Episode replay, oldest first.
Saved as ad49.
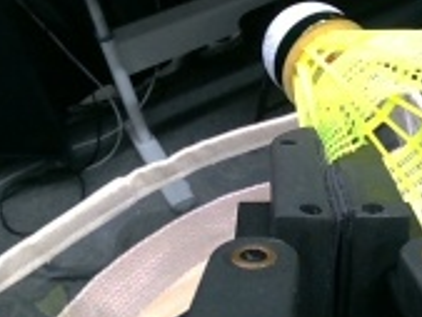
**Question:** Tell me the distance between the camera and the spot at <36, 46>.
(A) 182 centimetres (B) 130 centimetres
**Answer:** A

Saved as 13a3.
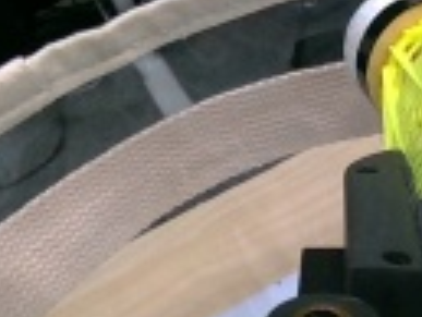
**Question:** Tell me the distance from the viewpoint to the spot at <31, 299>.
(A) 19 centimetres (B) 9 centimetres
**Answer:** A

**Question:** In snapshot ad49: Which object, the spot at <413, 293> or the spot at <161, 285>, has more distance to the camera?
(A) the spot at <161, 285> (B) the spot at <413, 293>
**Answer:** A

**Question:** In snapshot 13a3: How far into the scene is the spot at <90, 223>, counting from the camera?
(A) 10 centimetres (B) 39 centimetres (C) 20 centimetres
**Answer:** C

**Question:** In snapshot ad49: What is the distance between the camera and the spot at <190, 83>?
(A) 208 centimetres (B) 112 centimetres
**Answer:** A

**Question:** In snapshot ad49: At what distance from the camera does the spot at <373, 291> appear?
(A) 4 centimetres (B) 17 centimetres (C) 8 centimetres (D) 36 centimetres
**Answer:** C

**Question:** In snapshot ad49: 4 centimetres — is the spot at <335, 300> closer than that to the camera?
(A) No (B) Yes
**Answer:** A

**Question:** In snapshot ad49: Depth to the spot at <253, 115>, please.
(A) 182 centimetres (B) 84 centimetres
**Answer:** A

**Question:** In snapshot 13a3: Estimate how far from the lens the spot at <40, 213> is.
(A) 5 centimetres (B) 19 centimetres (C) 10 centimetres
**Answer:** B

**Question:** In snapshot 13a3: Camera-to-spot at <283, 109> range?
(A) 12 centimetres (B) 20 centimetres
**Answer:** B

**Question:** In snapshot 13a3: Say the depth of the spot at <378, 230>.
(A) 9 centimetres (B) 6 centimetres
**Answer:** A

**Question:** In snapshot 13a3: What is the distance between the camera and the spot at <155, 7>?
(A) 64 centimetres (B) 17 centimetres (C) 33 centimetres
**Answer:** B

